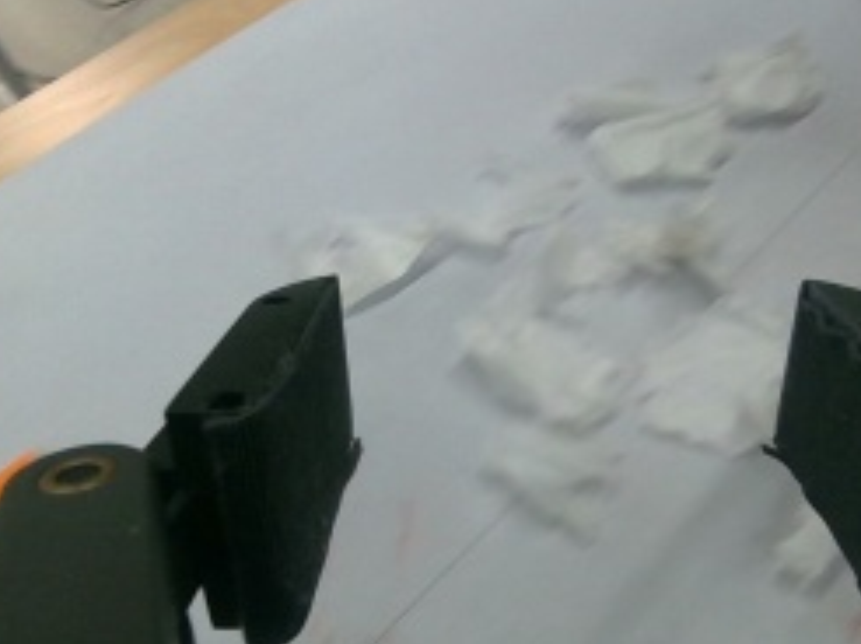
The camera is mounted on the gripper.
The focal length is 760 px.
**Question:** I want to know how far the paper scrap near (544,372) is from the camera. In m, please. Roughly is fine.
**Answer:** 0.24 m

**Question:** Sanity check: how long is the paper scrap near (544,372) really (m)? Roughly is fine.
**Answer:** 0.06 m

